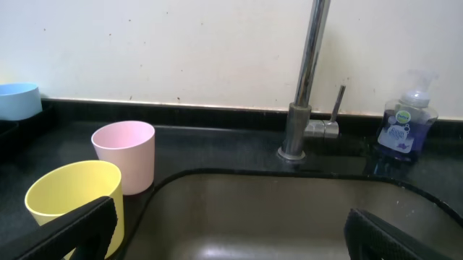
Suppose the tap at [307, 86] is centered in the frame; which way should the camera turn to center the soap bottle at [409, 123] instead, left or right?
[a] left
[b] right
b

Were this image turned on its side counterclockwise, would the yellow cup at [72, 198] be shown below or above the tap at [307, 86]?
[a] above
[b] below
b

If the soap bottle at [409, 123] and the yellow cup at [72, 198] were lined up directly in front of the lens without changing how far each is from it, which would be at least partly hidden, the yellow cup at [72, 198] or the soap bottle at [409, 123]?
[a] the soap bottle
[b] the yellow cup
a

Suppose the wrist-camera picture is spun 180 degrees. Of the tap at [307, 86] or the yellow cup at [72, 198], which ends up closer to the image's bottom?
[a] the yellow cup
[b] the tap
b

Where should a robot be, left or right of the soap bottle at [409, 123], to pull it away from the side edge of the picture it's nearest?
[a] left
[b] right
a

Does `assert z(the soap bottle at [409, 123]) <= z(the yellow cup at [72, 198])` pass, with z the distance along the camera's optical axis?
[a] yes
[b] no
b

